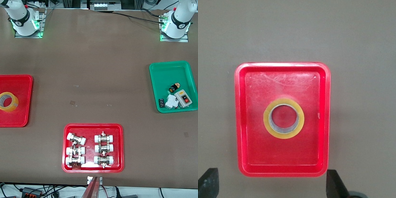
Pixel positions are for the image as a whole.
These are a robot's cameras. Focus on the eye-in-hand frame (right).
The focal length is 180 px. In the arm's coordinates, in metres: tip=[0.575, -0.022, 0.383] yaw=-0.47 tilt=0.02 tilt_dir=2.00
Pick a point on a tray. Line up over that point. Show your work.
Tray: at (244, 153)
Where the gripper would land: (283, 113)
Gap right in the picture ~ -0.119 m
Gap up in the picture ~ -0.117 m
Picture right, in the arm's axes = (cos(yaw), sin(yaw)) = (cos(-0.47), sin(-0.47)) = (0.892, -0.453)
Picture up, in the arm's axes = (-sin(yaw), cos(yaw)) = (0.453, 0.892)
Move = gap right * picture right + gap up * picture up = -0.119 * (0.892, -0.453) + (-0.117) * (0.453, 0.892) = (-0.159, -0.050) m
Target = tip + move = (0.575, -0.022) + (-0.159, -0.050) = (0.416, -0.072) m
Length of the move = sqrt((-0.159)**2 + (-0.050)**2) = 0.167 m
Lined up before moving (within 0.02 m)? 0.167 >= 0.02, so no
